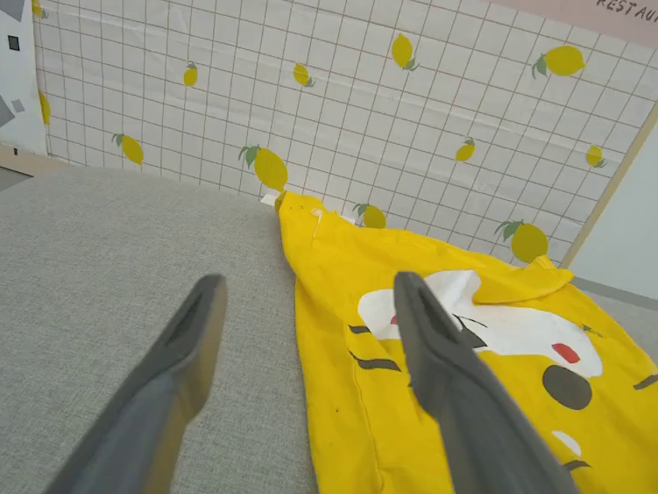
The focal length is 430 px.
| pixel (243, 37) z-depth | 832 mm. |
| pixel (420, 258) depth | 392 mm. |
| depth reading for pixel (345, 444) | 204 mm. |
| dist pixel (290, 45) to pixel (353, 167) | 271 mm. |
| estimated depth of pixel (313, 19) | 803 mm. |
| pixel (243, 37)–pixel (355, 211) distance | 421 mm. |
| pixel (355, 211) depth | 964 mm. |
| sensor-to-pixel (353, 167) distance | 927 mm. |
